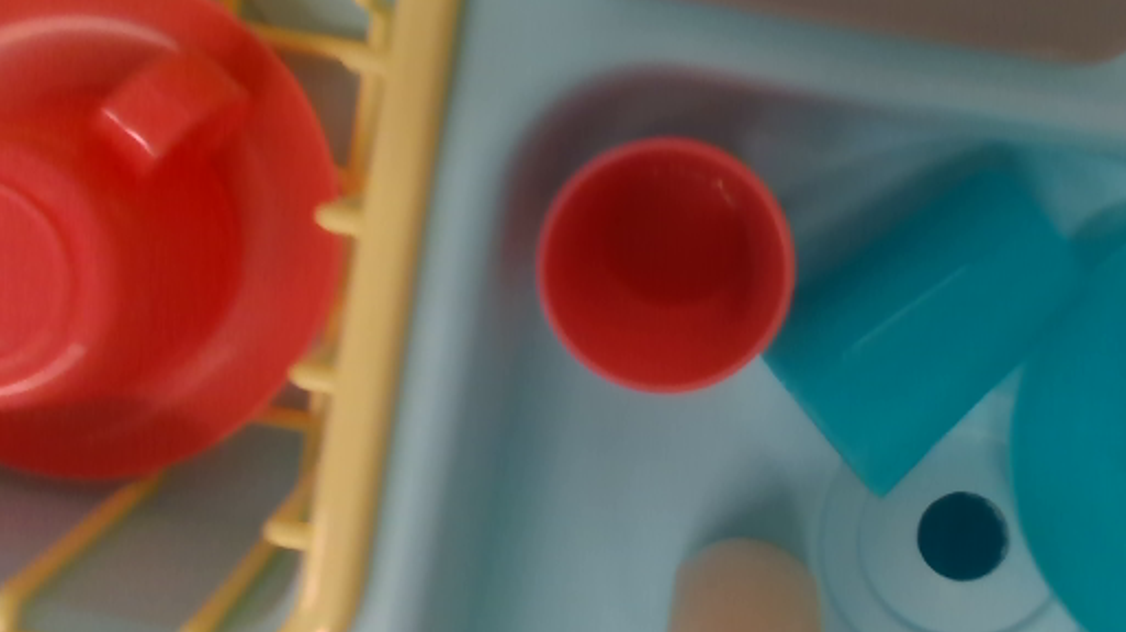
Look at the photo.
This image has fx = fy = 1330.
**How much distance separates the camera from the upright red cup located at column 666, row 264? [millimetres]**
268 mm

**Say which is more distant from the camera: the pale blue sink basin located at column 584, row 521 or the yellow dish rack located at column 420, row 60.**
The pale blue sink basin

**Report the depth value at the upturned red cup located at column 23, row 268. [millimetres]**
219 mm

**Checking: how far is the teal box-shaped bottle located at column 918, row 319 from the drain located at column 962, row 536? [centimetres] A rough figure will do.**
6 cm

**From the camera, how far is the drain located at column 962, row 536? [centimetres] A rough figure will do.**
28 cm

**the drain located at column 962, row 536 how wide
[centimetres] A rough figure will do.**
2 cm

